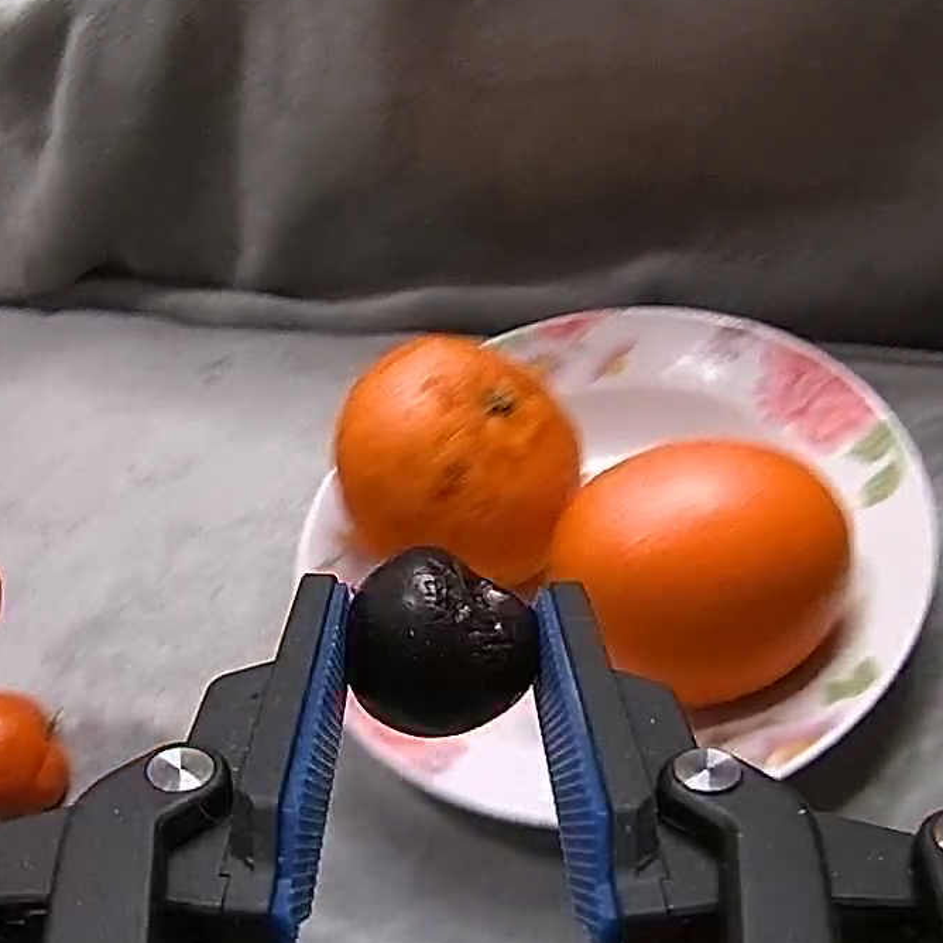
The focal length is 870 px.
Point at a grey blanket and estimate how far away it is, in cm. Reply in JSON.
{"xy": [915, 69], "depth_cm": 22.8}
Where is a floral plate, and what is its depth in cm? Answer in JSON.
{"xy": [633, 376], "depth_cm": 28.7}
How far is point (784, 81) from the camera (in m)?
0.250
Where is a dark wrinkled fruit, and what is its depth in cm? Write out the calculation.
Pixel: (443, 650)
Opposite edges: (353, 601), (516, 699)
Apparent size = sqrt((516 - 353)^2 + (699 - 601)^2) = 190 px
Physical size ≈ 2.6 cm
Depth = focal length * physical size / apparent size = 870 * 2.6 / 190 = 11.9 cm
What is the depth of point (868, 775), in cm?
18.1
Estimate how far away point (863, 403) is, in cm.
23.8
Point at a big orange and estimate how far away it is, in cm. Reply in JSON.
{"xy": [710, 554], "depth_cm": 17.8}
